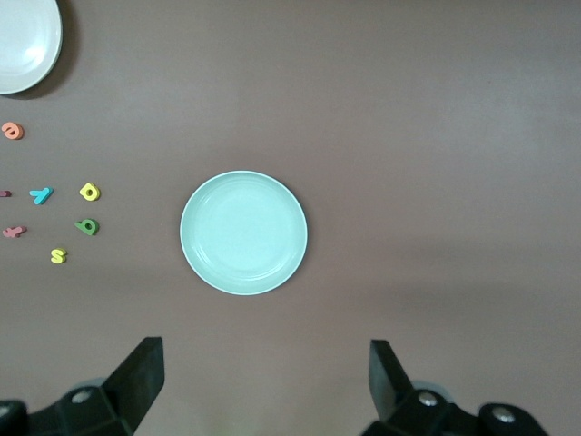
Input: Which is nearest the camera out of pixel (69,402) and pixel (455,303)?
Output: Pixel (69,402)
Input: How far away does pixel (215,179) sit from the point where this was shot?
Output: 534 mm
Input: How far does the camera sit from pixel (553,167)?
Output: 536 mm
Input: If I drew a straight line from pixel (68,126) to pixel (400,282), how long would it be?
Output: 588 mm
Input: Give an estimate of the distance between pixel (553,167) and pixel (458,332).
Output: 302 mm
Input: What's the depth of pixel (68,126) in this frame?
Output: 550 mm
